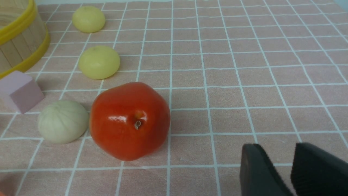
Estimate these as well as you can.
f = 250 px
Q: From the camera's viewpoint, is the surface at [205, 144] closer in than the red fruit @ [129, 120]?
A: No.
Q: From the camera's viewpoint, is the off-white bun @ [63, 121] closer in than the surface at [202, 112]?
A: Yes.
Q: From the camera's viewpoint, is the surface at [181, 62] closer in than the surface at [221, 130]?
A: No.
